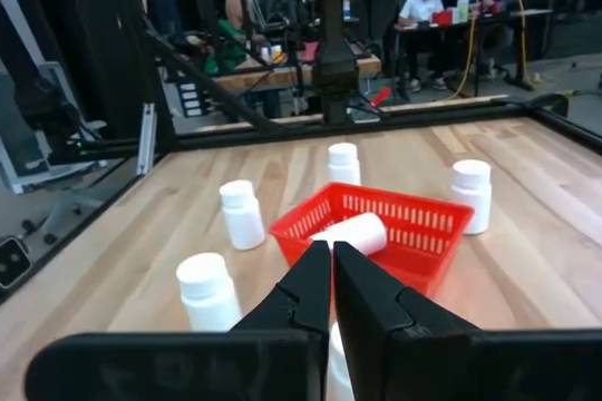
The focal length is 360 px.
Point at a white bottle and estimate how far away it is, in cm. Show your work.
Position in the image: (240, 205)
Opposite edges: (234, 182), (251, 248)
Size in the image = √((251 − 234)² + (248 − 182)²) = 68 px
True size ≈ 7.6 cm
Distance = focal length × true size ÷ size in the image = 360 × 7.6 ÷ 68 = 40.2 cm
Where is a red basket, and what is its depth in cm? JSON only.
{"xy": [425, 222], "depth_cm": 34.0}
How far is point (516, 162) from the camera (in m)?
0.520
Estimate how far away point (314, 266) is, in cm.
8.5
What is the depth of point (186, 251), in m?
0.420
